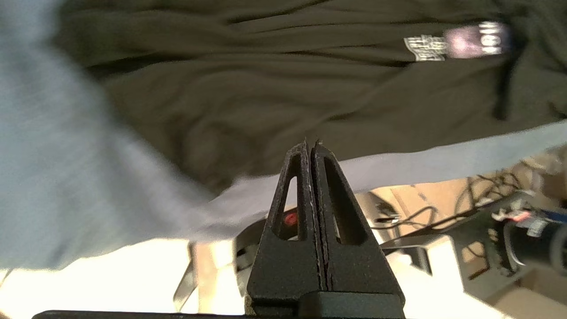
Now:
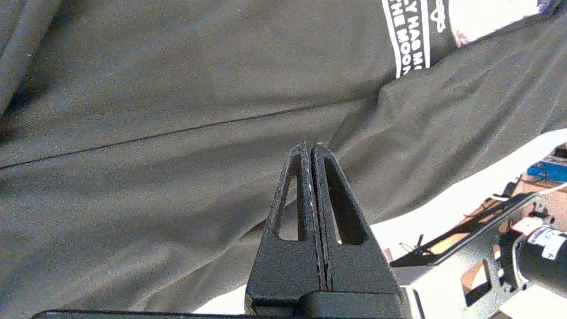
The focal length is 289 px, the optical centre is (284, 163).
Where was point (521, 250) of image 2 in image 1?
[510, 232]
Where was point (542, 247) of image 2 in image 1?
[527, 228]
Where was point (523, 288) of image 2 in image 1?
[517, 269]
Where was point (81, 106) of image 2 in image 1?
[266, 36]
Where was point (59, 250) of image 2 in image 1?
[243, 101]
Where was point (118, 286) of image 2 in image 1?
[261, 131]
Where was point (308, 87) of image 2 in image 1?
[364, 55]
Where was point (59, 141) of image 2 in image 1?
[255, 49]
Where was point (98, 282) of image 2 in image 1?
[254, 124]
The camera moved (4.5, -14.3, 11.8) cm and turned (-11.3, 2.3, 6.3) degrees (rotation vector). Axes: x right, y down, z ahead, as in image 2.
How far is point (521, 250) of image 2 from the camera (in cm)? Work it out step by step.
In image 1: (510, 232)
Lens distortion: small
With the camera's turn undone = (510, 232) rotated by (11.3, -2.3, -6.3) degrees = (491, 150)
Shift in y = 150 - 250 = -100 px
Pixels from centre = 150 - 163 = -13 px
Depth = (focal length * move down - pixels from centre * move ahead) / shift = (289 * (-14.3) - (-13) * 11.8) / (-100) = (-4132.7 - (-153.4)) / (-100) = -3979.3 / (-100) = 39.8 cm
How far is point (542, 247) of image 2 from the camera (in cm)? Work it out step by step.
In image 1: (527, 228)
Lens distortion: small
With the camera's turn undone = (527, 228) rotated by (11.3, -2.3, -6.3) degrees = (507, 144)
Shift in y = 144 - 247 = -103 px
Pixels from centre = 144 - 163 = -19 px
Depth = (focal length * move down - pixels from centre * move ahead) / shift = (289 * (-14.3) - (-19) * 11.8) / (-103) = (-4132.7 - (-224.2)) / (-103) = -3908.5 / (-103) = 37.9 cm
